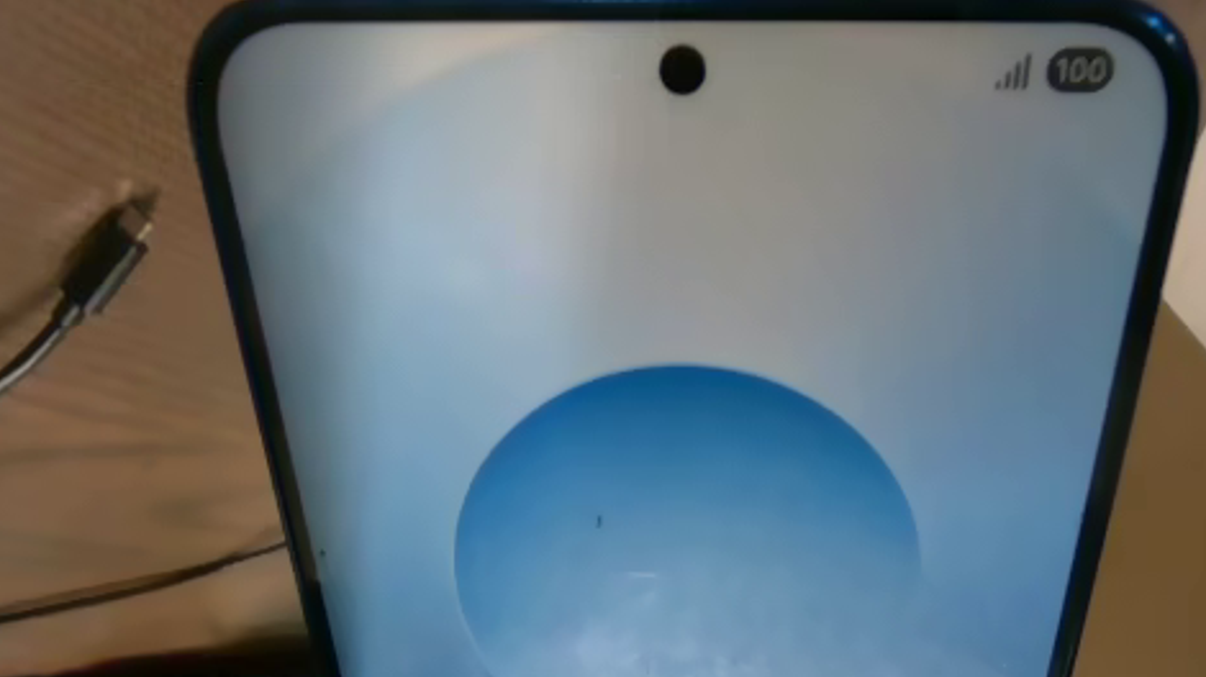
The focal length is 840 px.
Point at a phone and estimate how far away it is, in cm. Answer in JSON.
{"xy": [691, 265], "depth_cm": 6.5}
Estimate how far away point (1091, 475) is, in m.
0.071
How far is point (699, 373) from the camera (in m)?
0.068
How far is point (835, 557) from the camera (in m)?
0.075
